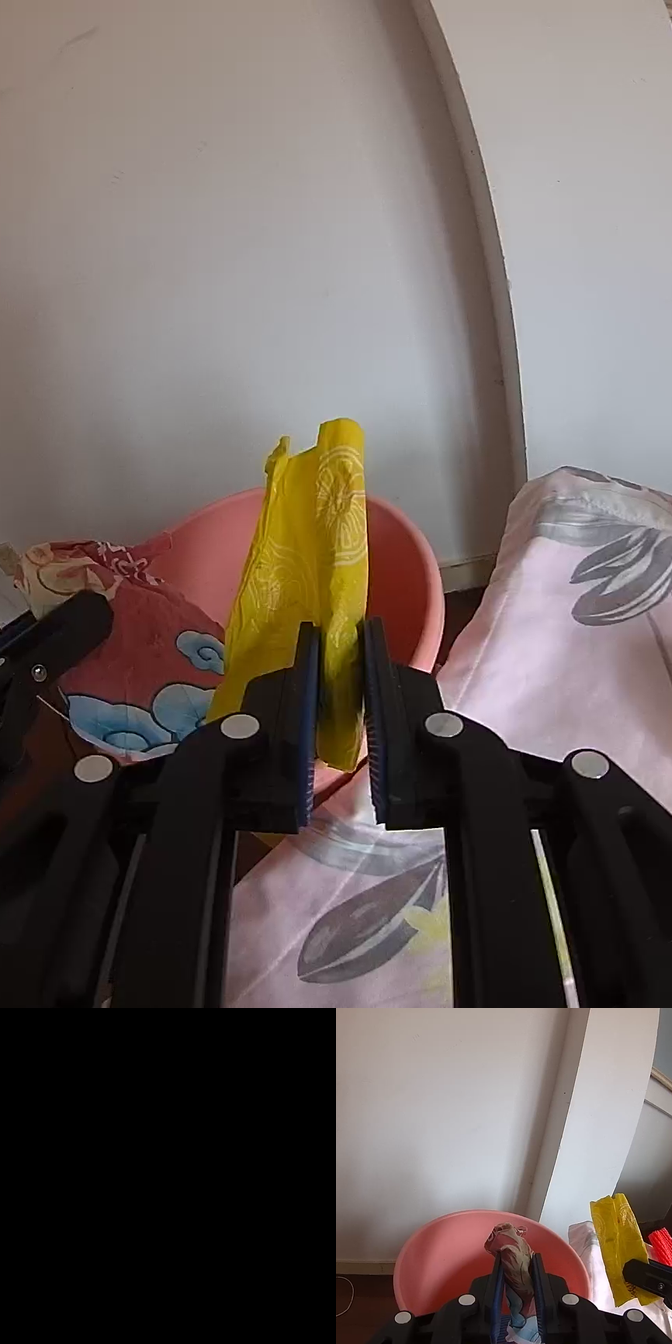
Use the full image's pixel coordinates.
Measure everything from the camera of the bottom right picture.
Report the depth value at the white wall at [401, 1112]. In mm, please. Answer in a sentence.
The range from the camera to the white wall at [401, 1112] is 499 mm.
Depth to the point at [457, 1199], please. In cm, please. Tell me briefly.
The point at [457, 1199] sits 65.7 cm from the camera.
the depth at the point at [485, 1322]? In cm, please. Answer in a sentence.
The camera is separated from the point at [485, 1322] by 6.5 cm.
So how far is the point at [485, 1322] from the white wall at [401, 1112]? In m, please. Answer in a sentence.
The vector from the point at [485, 1322] to the white wall at [401, 1112] has a length of 0.558 m.
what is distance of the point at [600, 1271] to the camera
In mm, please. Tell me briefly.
The depth of the point at [600, 1271] is 262 mm.
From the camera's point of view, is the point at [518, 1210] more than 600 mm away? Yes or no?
yes
